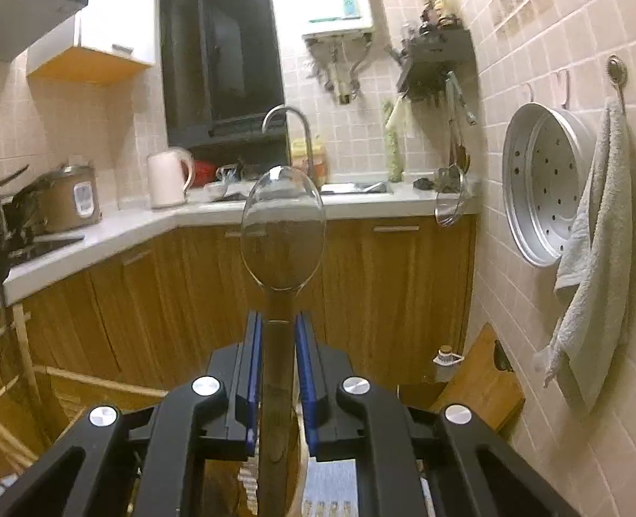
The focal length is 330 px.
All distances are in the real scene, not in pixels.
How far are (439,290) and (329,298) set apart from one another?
38.0 cm

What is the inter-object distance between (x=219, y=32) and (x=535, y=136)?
1696 millimetres

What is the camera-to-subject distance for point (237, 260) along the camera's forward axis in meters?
1.144

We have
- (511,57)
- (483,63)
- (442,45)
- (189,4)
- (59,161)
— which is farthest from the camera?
(189,4)

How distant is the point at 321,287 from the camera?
3.731ft

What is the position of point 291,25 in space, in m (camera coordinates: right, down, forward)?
(-0.102, -1.169, 1.369)

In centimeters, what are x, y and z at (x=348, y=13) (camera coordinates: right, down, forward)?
(17.0, -109.5, 120.1)

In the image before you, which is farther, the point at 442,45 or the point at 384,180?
the point at 384,180

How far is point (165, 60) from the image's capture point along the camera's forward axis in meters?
1.559

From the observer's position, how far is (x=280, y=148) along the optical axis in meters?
1.629

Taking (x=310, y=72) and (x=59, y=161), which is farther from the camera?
(x=310, y=72)

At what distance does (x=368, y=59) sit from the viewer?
1.370 meters

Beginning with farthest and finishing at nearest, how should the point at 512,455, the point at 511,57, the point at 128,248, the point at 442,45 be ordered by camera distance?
the point at 128,248, the point at 442,45, the point at 511,57, the point at 512,455

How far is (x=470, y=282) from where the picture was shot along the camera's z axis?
1058mm

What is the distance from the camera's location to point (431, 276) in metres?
1.071

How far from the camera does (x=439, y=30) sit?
0.744 m

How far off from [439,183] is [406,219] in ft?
0.661

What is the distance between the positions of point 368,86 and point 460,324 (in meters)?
1.125

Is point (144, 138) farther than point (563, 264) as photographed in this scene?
Yes

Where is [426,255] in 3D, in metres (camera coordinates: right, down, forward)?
(0.354, -0.008, 1.050)

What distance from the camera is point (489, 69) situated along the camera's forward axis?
67.5 centimetres

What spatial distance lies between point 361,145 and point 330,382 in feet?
5.100

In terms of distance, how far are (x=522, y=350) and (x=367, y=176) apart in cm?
112.3
